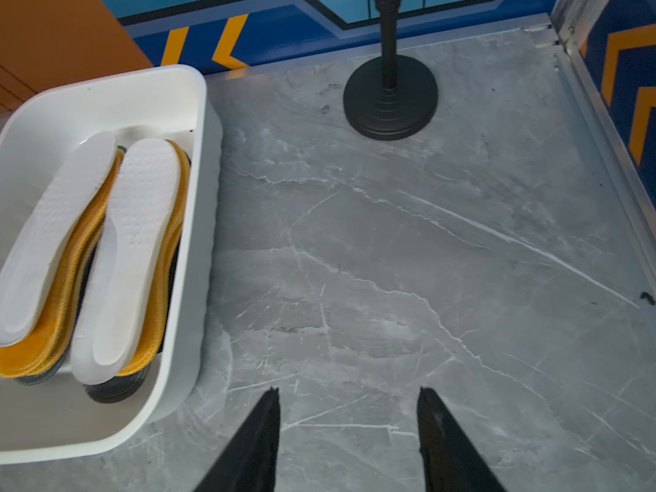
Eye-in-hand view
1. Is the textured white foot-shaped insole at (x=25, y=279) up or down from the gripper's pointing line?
down
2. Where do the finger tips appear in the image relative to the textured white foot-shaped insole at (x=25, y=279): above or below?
below
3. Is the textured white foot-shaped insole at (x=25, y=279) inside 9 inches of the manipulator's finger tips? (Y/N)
N
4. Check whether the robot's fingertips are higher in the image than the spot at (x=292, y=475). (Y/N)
Y
